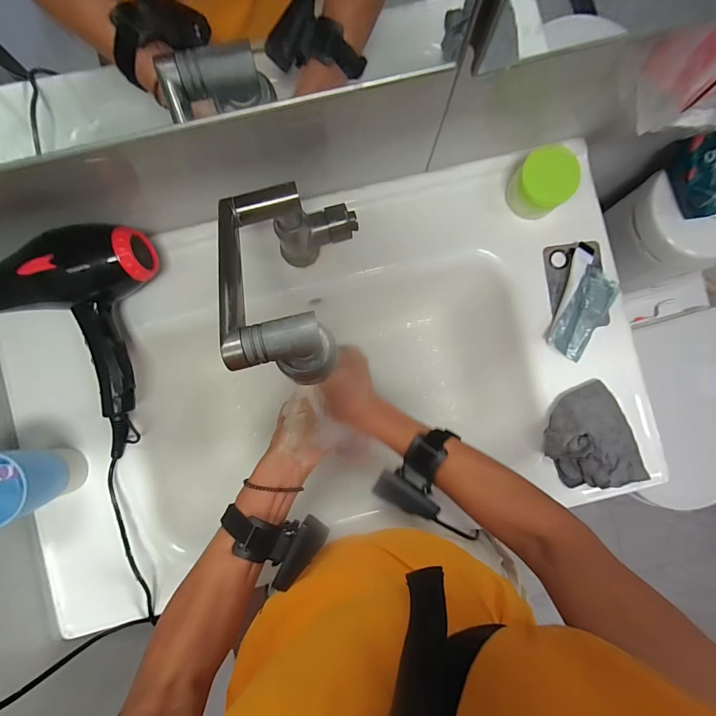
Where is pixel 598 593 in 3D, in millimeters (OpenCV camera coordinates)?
(162, 159, 237)

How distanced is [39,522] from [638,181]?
40.32 inches

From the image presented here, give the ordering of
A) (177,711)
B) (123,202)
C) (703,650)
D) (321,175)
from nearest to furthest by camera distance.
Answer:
1. (703,650)
2. (177,711)
3. (123,202)
4. (321,175)

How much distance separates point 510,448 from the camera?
0.543 meters

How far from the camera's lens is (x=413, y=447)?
0.366 m

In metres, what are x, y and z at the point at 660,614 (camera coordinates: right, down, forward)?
(0.186, 0.158, 0.216)

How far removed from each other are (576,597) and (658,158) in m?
0.694

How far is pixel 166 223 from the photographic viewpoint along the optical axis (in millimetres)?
480

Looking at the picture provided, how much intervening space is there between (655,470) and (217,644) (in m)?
0.527

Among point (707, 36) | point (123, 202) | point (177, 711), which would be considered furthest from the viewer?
point (123, 202)

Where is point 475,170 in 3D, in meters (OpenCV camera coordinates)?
(0.147, -0.231, 0.474)

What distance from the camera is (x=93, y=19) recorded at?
0.355 m

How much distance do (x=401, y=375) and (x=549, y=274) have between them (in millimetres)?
261

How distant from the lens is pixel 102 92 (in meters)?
0.441

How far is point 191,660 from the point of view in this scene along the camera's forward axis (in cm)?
27.6

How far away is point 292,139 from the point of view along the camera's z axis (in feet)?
1.461

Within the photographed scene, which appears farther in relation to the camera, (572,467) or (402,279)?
(402,279)

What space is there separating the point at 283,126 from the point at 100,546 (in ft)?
1.873

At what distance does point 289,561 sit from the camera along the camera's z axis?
35.1 centimetres

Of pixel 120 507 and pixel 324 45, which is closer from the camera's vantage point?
pixel 324 45

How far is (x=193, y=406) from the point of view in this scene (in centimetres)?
54.0

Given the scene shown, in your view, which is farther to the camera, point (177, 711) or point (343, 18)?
point (343, 18)

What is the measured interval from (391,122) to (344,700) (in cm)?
54.3
